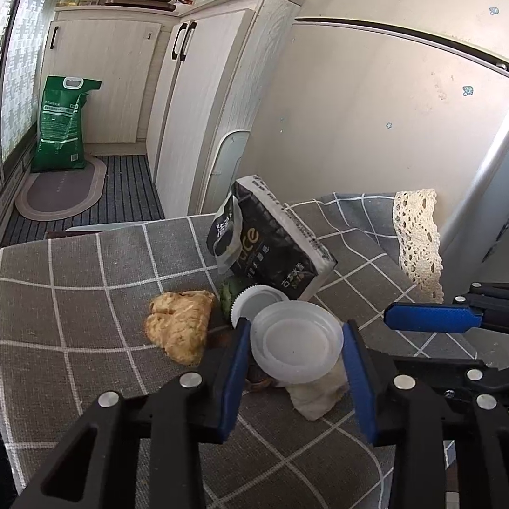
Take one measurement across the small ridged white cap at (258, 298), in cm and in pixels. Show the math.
True span ≈ 2.5 cm
Edge pixels: (230, 315), (276, 289)
Span in pixels = √((276 - 230)² + (315 - 289)²) = 53 px
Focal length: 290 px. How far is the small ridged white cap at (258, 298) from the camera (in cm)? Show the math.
Distance from the camera = focal length × true span / span in pixels = 290 × 2.5 / 53 = 13.7 cm
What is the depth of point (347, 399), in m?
0.132
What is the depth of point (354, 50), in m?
0.283
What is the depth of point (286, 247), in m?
0.141
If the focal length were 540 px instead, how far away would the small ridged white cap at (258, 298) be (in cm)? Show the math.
Distance from the camera = focal length × true span / span in pixels = 540 × 2.5 / 53 = 25.5 cm
